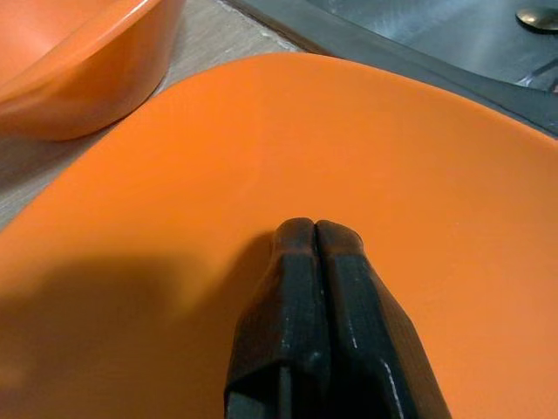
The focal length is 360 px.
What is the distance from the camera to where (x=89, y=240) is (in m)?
0.116

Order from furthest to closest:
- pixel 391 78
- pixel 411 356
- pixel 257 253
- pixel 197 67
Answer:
pixel 197 67, pixel 391 78, pixel 257 253, pixel 411 356

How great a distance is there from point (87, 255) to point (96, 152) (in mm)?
39

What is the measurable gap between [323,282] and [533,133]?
3.42 inches

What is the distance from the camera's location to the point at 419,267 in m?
0.100

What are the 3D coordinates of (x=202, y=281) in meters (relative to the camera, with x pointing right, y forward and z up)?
(-0.024, 0.106, -0.021)

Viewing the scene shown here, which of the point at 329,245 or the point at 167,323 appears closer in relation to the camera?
the point at 329,245

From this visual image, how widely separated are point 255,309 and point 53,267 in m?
0.083

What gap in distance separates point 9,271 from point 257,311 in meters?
0.095

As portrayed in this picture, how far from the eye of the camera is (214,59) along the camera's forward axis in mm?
197

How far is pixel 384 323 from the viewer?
61 mm

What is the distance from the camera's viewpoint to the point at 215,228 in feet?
0.374

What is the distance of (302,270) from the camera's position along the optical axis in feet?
0.229

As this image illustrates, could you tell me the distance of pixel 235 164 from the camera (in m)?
0.125

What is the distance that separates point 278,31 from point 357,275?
177 millimetres

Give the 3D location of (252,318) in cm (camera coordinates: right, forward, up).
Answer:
(-0.5, 6.4, -1.9)

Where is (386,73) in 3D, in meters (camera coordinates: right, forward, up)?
(0.039, 0.133, 0.052)

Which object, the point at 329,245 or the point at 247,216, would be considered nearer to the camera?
the point at 329,245

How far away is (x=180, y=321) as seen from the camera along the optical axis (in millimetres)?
101

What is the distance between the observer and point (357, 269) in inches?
2.73

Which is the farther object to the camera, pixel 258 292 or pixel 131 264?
pixel 131 264

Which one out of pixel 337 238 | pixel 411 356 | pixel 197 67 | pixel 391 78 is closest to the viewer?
pixel 411 356
